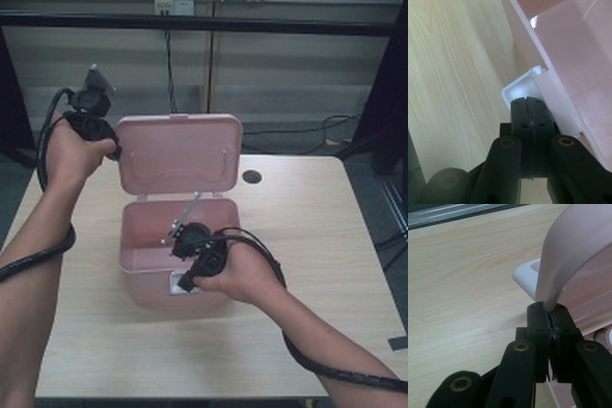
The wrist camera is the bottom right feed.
Query: Can you tell if pixel column 449, row 336 is more than 10cm away from the camera?
Result: Yep.
Query: What's the distance from my viewpoint to pixel column 516, row 262? Tell me briefly.
Result: Looks like 35.6cm.
Query: what is distance between pixel column 411, row 289 and pixel column 448, row 310
Tell me briefly.
Result: The distance is about 7.6cm.
Query: Estimate the distance between the camera and pixel column 494, row 269. Tell me briefly.
Result: Maybe 35.3cm.
Query: Give the depth of pixel column 420, row 292 relative to the camera. Tell me briefly.
Result: I'd say 34.3cm.
